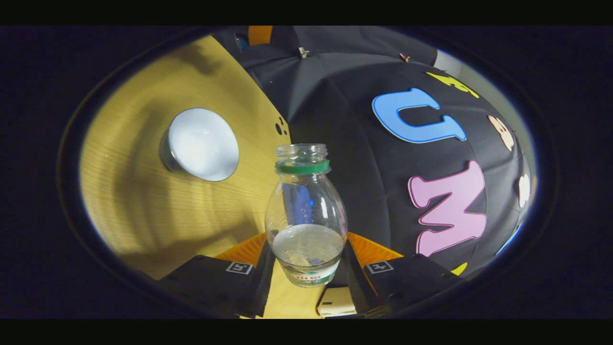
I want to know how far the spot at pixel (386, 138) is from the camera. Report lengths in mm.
406
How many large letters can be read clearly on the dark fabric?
Two
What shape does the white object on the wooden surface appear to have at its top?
Its top looks round.
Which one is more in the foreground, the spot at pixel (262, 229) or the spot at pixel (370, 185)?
spot at pixel (262, 229)
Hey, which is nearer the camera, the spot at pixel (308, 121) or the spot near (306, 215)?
spot near (306, 215)
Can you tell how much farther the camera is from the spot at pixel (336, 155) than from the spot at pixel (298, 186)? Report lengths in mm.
394
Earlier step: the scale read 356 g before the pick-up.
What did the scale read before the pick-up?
356 g
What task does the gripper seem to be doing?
Holding a bottle, perhaps to pour it
